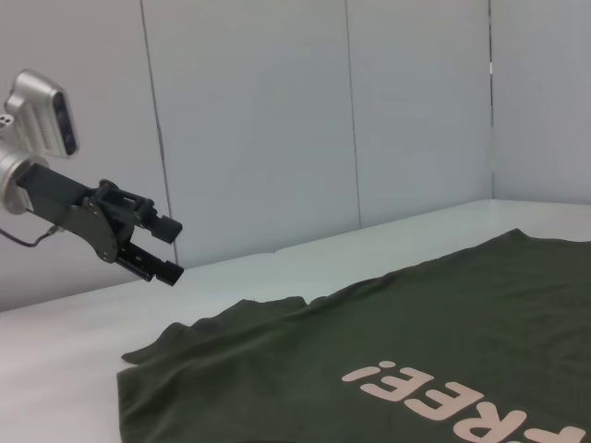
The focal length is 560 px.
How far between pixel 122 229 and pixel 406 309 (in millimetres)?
300

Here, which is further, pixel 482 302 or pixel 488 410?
pixel 482 302

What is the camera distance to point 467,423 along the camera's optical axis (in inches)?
14.48

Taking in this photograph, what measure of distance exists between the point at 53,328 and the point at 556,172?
971 millimetres

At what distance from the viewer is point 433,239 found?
3.067ft

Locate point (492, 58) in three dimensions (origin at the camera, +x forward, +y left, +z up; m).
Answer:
(1.247, -0.424, 0.365)

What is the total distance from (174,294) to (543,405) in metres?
0.498

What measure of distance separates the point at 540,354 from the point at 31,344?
1.658 ft

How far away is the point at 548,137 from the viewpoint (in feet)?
3.786

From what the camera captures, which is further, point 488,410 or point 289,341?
point 289,341

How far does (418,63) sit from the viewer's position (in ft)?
3.760

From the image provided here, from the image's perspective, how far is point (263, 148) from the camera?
38.21 inches

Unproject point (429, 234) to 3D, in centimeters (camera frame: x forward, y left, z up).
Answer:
(97.2, -22.4, -2.0)

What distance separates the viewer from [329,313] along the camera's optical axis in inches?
23.51

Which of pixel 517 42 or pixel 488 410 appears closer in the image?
pixel 488 410

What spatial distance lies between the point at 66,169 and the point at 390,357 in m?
0.558

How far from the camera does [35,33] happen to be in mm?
769

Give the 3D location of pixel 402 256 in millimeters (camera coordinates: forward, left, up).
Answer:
(839, -152, -49)

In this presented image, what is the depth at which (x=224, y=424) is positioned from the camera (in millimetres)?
392

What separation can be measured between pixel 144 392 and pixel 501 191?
1.029 meters

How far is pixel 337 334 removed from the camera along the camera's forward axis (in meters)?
0.537

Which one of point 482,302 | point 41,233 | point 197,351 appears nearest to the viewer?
point 197,351

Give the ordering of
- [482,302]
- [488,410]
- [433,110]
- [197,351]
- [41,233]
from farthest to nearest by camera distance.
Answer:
[433,110] → [41,233] → [482,302] → [197,351] → [488,410]
